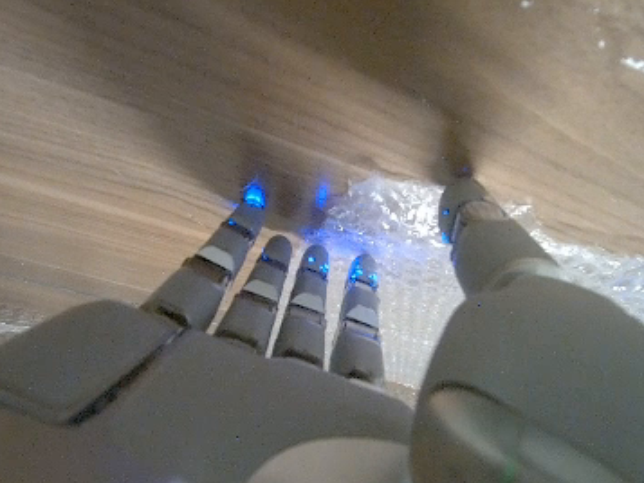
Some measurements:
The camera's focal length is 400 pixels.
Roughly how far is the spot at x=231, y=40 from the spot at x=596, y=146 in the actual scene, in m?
0.104 metres
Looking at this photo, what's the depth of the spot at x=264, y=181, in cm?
16.4 centimetres
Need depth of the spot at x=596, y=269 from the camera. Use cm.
17.6 centimetres
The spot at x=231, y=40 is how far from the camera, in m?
0.106 metres
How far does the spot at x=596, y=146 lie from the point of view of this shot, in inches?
4.4 inches
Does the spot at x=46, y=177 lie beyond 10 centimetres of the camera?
yep
